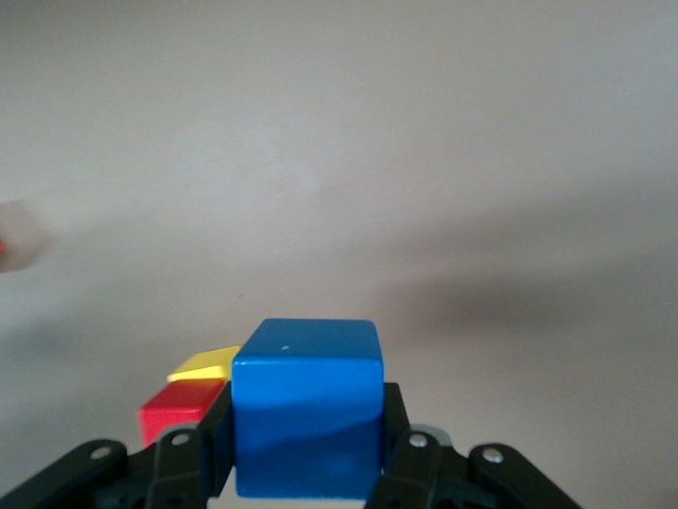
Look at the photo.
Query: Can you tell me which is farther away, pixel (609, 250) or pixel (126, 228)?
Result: pixel (126, 228)
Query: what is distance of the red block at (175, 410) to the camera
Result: 29.0 centimeters
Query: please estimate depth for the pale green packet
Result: not in the image
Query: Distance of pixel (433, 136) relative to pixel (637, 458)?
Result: 32.7 centimeters
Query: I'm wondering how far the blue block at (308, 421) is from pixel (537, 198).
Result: 27.7 centimeters
